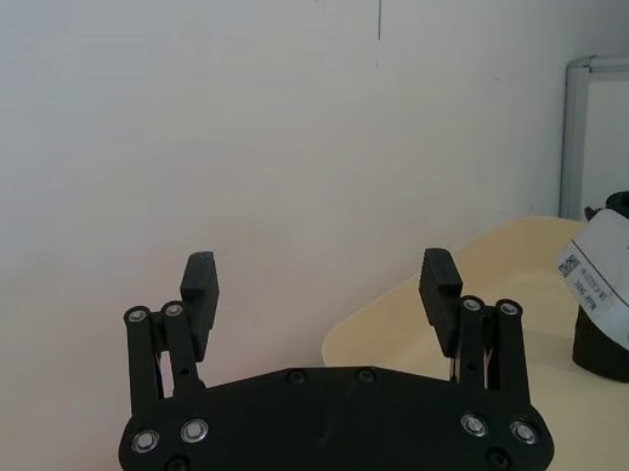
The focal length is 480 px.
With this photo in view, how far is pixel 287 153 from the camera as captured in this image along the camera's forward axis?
409mm

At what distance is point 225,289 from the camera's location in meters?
0.407

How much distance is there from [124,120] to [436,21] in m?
0.316

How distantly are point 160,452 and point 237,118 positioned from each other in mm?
298

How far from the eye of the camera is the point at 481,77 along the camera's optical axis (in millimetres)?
529

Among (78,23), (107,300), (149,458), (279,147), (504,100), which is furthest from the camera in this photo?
(504,100)

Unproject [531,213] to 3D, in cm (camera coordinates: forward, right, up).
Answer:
(69.6, 31.3, 3.3)

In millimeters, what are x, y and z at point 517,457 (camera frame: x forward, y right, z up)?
(101, 42, -46)

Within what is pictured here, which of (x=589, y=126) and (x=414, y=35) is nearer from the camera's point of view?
(x=414, y=35)

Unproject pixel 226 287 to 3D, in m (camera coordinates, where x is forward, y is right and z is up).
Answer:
(0.407, -0.075, -0.044)

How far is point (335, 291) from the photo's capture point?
0.502 metres

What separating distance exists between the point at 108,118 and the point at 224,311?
0.606ft

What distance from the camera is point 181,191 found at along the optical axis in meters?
0.359

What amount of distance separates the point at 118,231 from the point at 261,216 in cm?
12.5

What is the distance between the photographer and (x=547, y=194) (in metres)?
0.710

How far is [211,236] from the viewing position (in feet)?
1.271

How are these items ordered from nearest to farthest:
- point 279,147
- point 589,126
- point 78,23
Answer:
point 78,23
point 279,147
point 589,126

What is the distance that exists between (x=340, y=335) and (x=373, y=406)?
0.325 meters

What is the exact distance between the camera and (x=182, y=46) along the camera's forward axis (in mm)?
319

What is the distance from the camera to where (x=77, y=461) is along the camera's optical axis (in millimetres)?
342

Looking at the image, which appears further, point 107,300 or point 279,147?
point 279,147

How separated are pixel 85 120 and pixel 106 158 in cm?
2.9

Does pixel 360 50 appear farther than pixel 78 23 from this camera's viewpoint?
Yes
